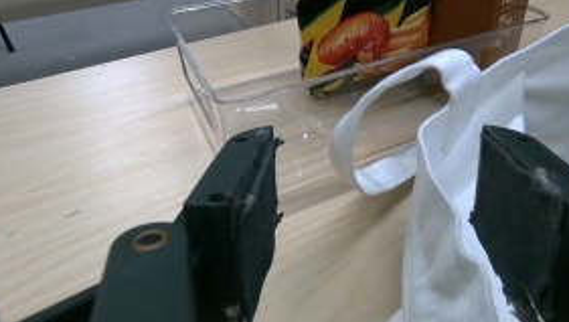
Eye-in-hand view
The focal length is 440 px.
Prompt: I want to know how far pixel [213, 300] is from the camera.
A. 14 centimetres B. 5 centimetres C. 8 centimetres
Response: C

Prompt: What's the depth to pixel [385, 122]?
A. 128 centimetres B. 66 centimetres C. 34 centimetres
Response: C

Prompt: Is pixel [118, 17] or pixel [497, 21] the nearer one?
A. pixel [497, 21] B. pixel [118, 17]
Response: A

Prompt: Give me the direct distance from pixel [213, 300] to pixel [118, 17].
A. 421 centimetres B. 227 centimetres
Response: B

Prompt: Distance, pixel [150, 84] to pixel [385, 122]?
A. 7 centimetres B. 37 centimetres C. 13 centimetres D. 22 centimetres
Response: D

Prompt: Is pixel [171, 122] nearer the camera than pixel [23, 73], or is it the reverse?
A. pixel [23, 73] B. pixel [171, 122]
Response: B

